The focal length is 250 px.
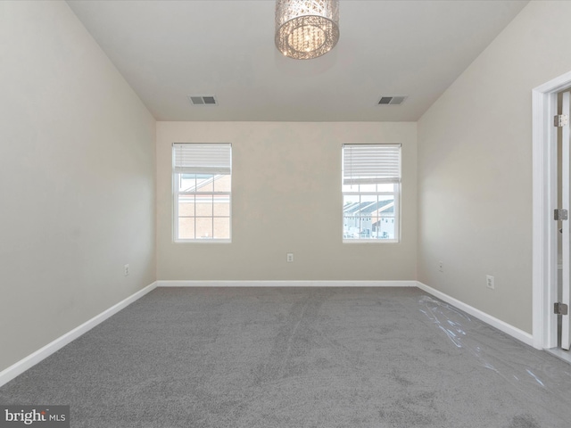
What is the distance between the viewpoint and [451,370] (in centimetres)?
178

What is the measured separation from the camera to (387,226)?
4031 mm

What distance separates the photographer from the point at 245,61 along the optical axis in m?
2.84

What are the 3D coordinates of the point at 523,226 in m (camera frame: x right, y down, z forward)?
(2.11, 0.11, 2.25)

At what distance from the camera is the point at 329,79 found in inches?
121

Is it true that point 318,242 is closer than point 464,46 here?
No

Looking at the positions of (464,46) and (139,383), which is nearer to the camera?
(139,383)

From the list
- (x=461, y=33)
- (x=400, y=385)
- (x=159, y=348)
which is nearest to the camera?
(x=400, y=385)

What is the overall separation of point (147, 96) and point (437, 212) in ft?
13.8

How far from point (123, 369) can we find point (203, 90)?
3058 mm

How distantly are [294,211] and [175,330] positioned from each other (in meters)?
2.25

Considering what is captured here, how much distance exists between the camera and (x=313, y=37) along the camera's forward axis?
1.59 metres

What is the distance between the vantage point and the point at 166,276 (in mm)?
3912

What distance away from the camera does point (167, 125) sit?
3.94 meters

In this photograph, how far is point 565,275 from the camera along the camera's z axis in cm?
204

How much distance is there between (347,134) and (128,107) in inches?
119

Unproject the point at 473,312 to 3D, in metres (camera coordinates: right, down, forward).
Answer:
(2.05, 1.07, 2.76)

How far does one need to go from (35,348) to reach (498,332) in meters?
3.91

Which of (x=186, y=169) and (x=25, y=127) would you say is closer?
(x=25, y=127)

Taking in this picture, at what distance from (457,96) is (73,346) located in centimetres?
468

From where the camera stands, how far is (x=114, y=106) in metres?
2.89

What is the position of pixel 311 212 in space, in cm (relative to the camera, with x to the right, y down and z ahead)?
(41, -2, 394)

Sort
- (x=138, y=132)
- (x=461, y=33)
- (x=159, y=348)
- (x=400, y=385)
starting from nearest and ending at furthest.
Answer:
1. (x=400, y=385)
2. (x=159, y=348)
3. (x=461, y=33)
4. (x=138, y=132)
